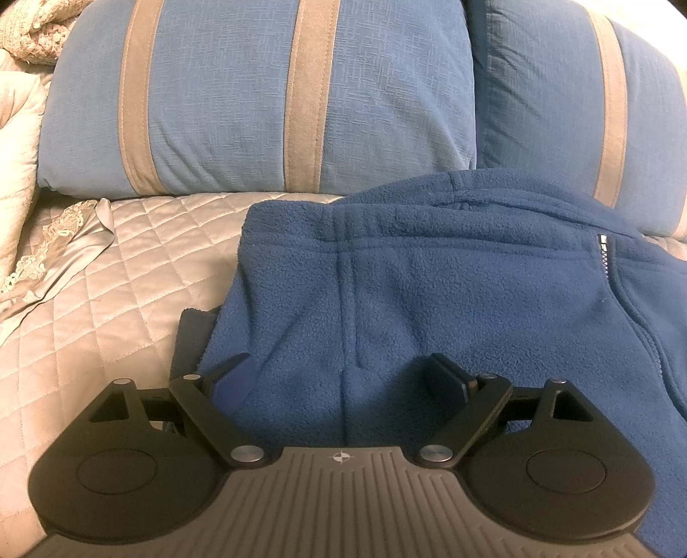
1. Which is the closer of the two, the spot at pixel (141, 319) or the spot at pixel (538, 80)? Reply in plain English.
That would be the spot at pixel (141, 319).
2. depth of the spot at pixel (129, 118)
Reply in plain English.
25.8 cm or so.
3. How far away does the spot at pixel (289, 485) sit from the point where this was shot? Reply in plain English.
Approximately 5.3 cm.
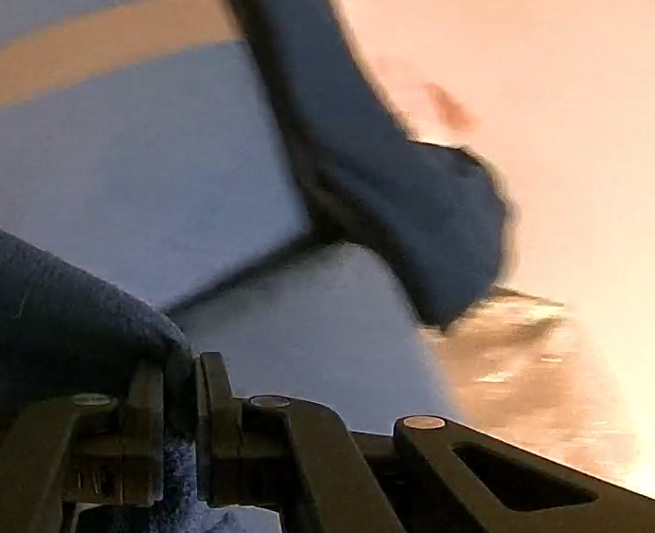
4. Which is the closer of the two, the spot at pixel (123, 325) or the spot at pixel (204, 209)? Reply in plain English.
That would be the spot at pixel (123, 325).
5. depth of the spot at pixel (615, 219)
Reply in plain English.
76.2 cm or so.
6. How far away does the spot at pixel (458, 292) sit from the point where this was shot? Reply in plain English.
Approximately 48.5 cm.
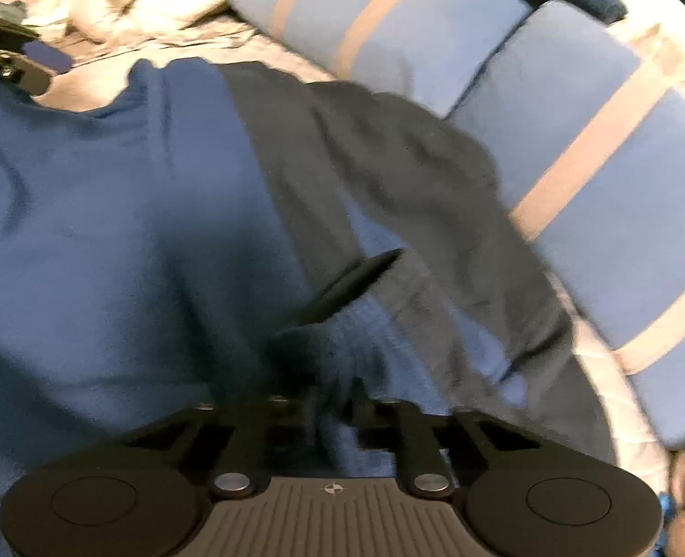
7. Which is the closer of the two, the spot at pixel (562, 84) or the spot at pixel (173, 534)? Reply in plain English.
That would be the spot at pixel (173, 534).
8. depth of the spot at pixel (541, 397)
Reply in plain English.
22.9 cm or so.
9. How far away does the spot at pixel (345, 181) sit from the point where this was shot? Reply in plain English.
Approximately 31.2 cm.
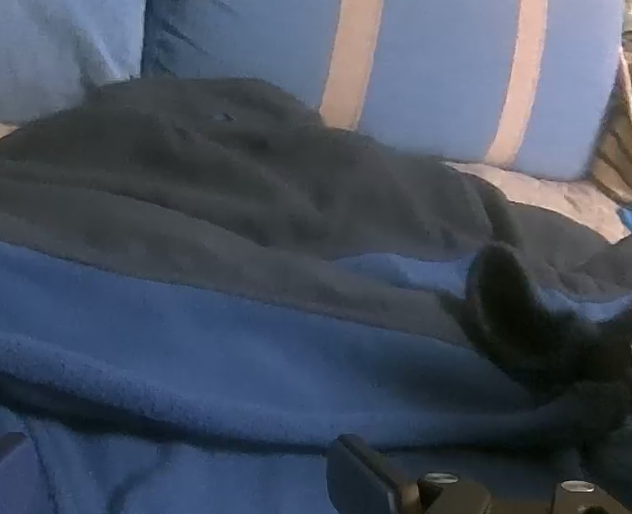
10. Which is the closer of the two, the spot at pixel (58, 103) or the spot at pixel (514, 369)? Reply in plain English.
That would be the spot at pixel (514, 369).
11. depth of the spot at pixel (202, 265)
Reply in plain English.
33.6 cm or so.
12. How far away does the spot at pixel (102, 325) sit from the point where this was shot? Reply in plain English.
Approximately 28.3 cm.
